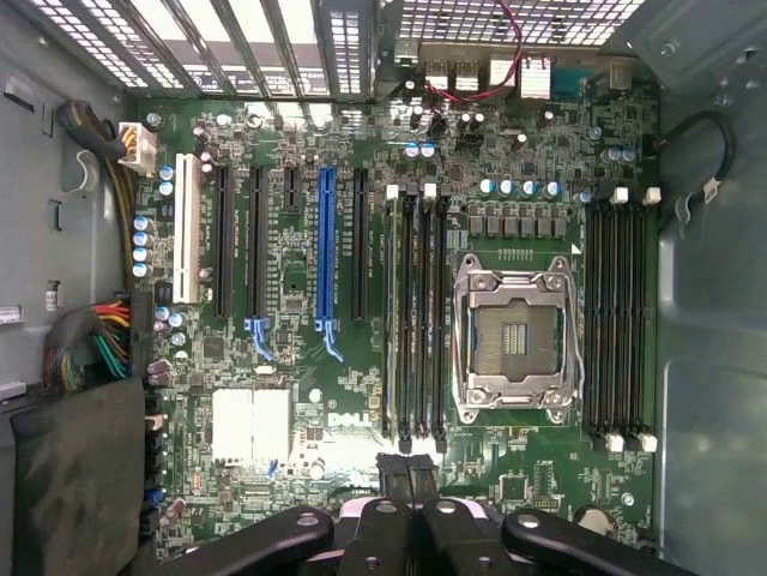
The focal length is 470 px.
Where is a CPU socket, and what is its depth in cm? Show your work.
Pixel: (518, 359)
Edges: (517, 271), (517, 408)
Size in the image = 408 - 271 = 137 px
Real size ≈ 8.3 cm
Distance = focal length · real size / size in the image = 470 · 8.3 / 137 = 28.5 cm
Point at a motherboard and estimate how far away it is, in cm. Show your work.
Pixel: (379, 279)
Edges: (155, 328), (653, 313)
Size in the image = √((653 - 155)² + (328 - 313)²) = 498 px
Real size ≈ 30.2 cm
Distance = focal length · real size / size in the image = 470 · 30.2 / 498 = 28.5 cm
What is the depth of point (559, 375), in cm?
28.7
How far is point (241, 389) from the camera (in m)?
0.28
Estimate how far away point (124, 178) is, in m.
0.27
